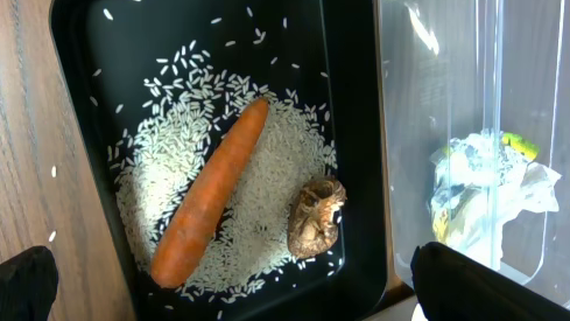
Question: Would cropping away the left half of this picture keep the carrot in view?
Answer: no

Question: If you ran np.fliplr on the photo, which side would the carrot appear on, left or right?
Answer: right

